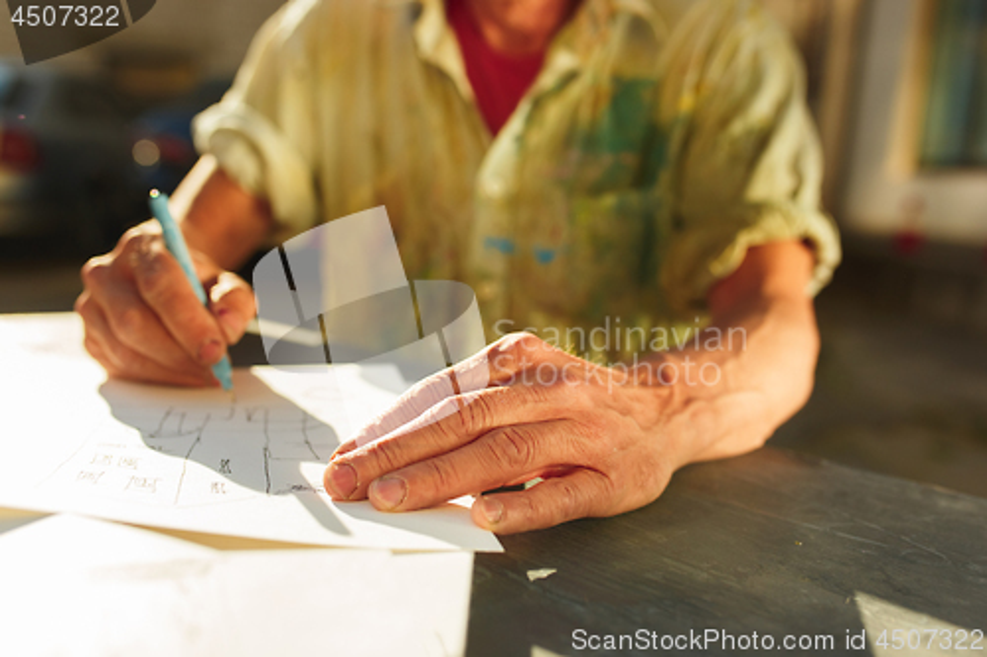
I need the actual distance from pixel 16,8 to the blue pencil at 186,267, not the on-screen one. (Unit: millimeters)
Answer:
161 mm
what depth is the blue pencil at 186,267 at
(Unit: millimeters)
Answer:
493 mm
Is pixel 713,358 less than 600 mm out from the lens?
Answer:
Yes
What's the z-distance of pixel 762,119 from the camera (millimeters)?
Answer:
654 mm
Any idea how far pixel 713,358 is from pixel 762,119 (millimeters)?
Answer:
261 mm
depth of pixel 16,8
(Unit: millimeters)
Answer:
439 mm
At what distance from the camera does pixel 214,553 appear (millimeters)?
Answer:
322 mm
